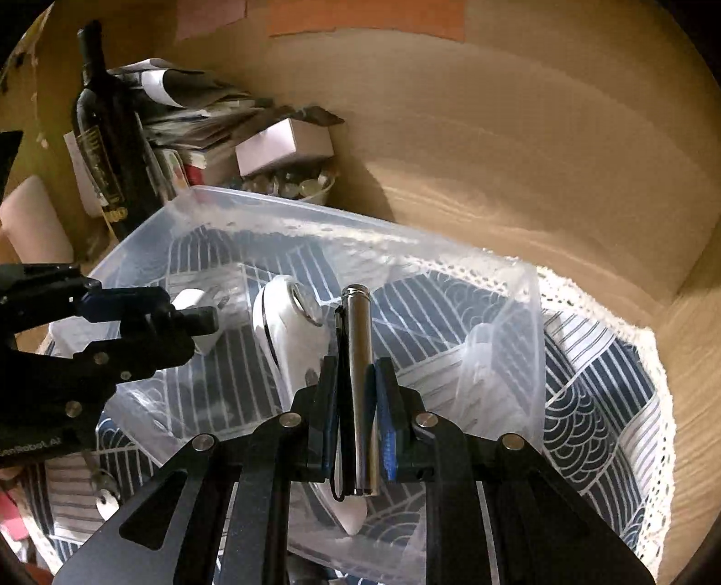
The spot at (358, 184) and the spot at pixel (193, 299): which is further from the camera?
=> The spot at (358, 184).
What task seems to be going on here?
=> A robot gripper seems to be putting a slim metal object into a clear plastic container or taking it out.
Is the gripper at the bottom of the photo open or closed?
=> It is mostly closed, with its jaws around a shiny silver object that looks like a pen.
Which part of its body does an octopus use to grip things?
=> An octopus grips things with the suckers on its arms.
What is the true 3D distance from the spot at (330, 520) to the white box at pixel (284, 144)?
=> Around 10.7 in.
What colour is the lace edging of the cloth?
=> The lace edging is white or cream.
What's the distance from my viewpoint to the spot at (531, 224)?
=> Around 9.2 in.
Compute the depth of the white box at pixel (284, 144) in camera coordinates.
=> Around 8.4 in.
